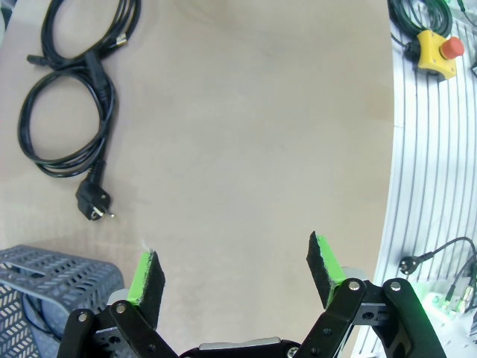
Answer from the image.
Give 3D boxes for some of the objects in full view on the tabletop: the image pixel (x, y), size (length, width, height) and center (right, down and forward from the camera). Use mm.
black power cable: [93, 201]; [181, 167, 36]; [-221, -51, 272] mm

